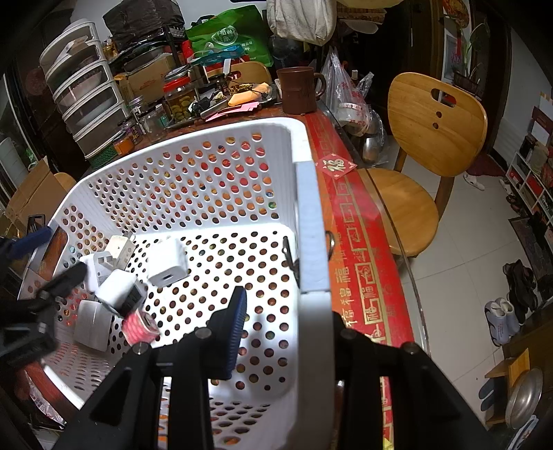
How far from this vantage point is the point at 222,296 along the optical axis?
0.20m

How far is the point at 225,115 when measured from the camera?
0.50 metres

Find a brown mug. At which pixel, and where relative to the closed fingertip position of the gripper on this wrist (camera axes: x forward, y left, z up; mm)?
(299, 90), offset (278, -57, 379)

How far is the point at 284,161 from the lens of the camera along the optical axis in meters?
0.17

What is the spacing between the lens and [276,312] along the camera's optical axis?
0.588ft

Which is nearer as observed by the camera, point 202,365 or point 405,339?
point 202,365

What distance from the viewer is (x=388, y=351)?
69 mm

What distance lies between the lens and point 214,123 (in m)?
0.49

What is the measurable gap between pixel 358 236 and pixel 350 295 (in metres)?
0.07

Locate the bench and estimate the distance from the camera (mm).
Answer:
(359, 263), 203 mm

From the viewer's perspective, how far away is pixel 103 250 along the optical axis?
0.791 ft

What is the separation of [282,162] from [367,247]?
12.6 centimetres

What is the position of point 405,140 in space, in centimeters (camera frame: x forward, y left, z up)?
(64.7, -51.2, 37.8)

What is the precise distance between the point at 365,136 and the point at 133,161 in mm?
855

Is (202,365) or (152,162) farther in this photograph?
(152,162)

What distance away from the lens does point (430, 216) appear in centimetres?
65.2

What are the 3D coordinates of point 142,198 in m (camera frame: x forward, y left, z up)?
(0.219, 0.161, 0.048)

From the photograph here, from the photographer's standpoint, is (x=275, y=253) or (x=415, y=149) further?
(x=415, y=149)

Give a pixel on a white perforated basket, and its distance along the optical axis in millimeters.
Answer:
(221, 166), 188 millimeters

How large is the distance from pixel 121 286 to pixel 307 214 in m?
0.21
